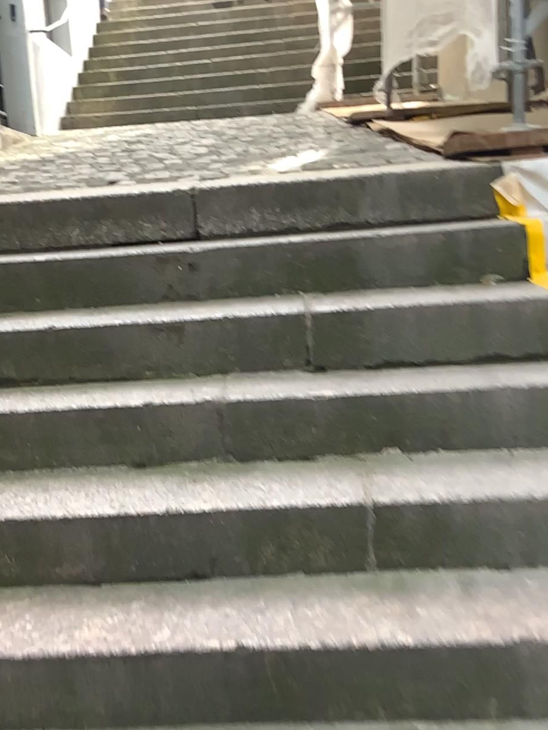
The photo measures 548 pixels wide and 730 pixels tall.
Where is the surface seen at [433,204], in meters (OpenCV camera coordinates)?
(0.50, -0.51, 2.99)

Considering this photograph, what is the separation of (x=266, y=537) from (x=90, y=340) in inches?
35.5

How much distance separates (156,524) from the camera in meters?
1.98

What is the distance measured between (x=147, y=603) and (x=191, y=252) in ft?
4.44

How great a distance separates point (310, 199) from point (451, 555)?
1402 millimetres

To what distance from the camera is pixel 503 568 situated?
1.95 metres

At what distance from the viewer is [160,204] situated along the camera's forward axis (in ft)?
9.87

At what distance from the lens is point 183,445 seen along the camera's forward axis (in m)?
2.24

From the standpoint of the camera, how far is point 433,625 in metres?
1.73

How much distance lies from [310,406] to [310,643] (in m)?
0.69

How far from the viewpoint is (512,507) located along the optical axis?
6.50 ft

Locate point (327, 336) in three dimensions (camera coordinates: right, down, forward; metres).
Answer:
(0.14, -0.08, 2.52)

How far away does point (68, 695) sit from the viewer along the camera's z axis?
1729 mm

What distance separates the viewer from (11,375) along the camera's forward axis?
8.24ft

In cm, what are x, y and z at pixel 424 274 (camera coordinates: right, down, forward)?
(44, -26, 276)

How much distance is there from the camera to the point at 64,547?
1.97 m
